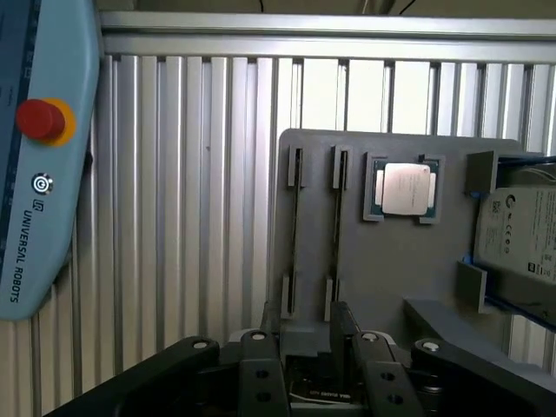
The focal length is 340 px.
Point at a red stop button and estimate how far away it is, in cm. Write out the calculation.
Position in the image: (39, 119)
Edges: (40, 100), (40, 140)
Span in the image = 140 - 100 = 40 px
True span ≈ 2.9 cm
Depth = focal length × true span / span in the image = 340 × 2.9 / 40 = 24.6 cm
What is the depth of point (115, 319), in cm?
32.0
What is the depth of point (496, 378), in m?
0.084
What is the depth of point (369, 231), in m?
0.297
